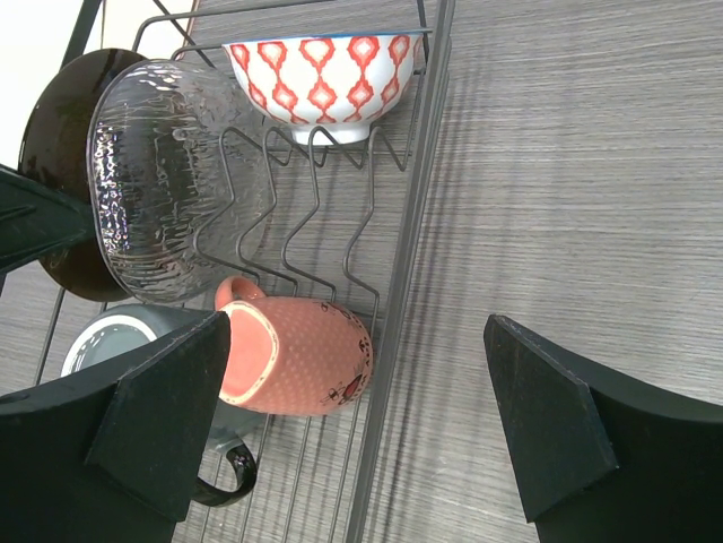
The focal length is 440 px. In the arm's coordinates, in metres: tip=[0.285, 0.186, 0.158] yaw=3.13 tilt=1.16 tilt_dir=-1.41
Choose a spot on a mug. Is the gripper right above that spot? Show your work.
Mug: pixel (299, 359)
Spot straight below the gripper: (443, 353)
Gap right in the picture ≈ -0.046 m
Gap up in the picture ≈ -0.008 m
Picture right, in the arm's axes = (cos(yaw), sin(yaw)) = (cos(3.13), sin(3.13)) = (-1.000, 0.012)
Picture up, in the arm's axes = (-sin(yaw), cos(yaw)) = (-0.012, -1.000)
Move = gap right × picture right + gap up × picture up = -0.046 × (-1.000, 0.012) + (-0.008) × (-0.012, -1.000) = (0.046, 0.007) m
New position = tip + move = (0.285, 0.186) + (0.046, 0.007) = (0.331, 0.193) m
Distance to move = √(0.046² + 0.007²) = 0.047 m
Lined up (within 0.02 m)? 0.047 ≥ 0.02, so no
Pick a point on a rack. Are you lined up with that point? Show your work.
Rack: pixel (279, 152)
Spot straight below the gripper: (443, 353)
Gap right in the picture ≈ -0.123 m
Gap up in the picture ≈ 0.160 m
Picture right, in the arm's axes = (cos(yaw), sin(yaw)) = (cos(3.13), sin(3.13)) = (-1.000, 0.012)
Picture up, in the arm's axes = (-sin(yaw), cos(yaw)) = (-0.012, -1.000)
Move = gap right × picture right + gap up × picture up = -0.123 × (-1.000, 0.012) + 0.160 × (-0.012, -1.000) = (0.121, -0.161) m
New position = tip + move = (0.285, 0.186) + (0.121, -0.161) = (0.406, 0.025) m
Distance to move = √(0.121² + (-0.161)²) = 0.201 m
Lined up (within 0.02 m)? 0.201 ≥ 0.02, so no
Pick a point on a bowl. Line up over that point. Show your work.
Bowl: pixel (334, 82)
Spot straight below the gripper: (443, 353)
Gap right in the picture ≈ -0.027 m
Gap up in the picture ≈ 0.129 m
Picture right, in the arm's axes = (cos(yaw), sin(yaw)) = (cos(3.13), sin(3.13)) = (-1.000, 0.012)
Picture up, in the arm's axes = (-sin(yaw), cos(yaw)) = (-0.012, -1.000)
Move = gap right × picture right + gap up × picture up = -0.027 × (-1.000, 0.012) + 0.129 × (-0.012, -1.000) = (0.025, -0.129) m
New position = tip + move = (0.285, 0.186) + (0.025, -0.129) = (0.310, 0.057) m
Distance to move = √(0.025² + (-0.129)²) = 0.131 m
Lined up to begin with (within 0.02 m)? 0.131 ≥ 0.02, so no
